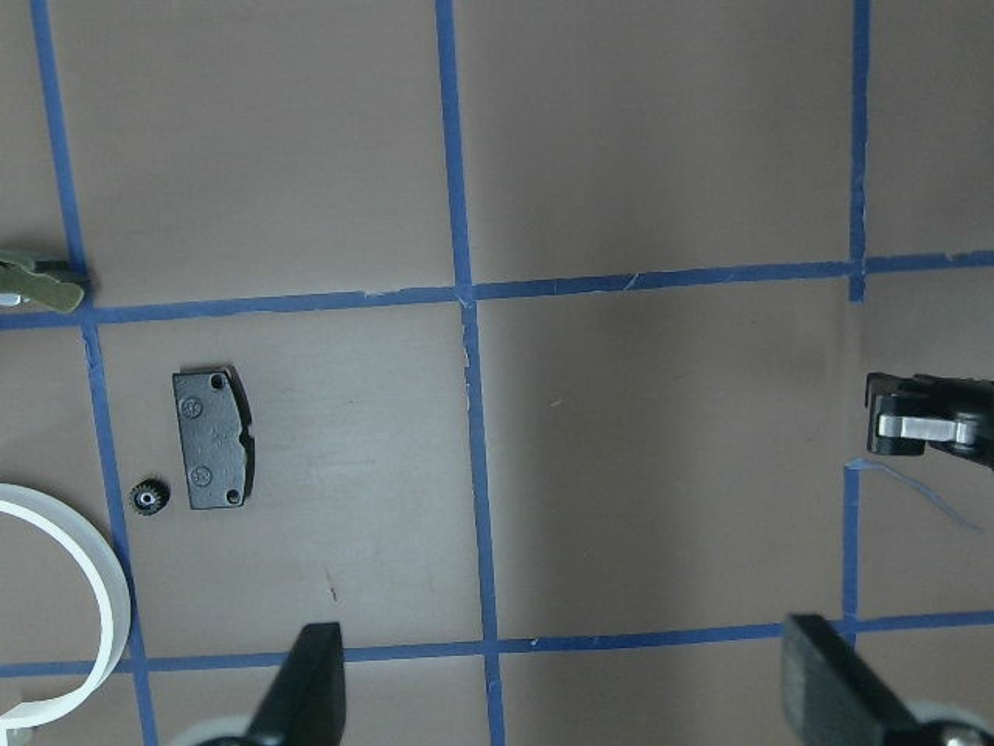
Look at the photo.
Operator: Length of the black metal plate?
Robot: 8.9 cm, roughly.
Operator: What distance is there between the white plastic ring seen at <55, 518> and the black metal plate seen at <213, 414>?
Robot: It comes to 12.3 cm.
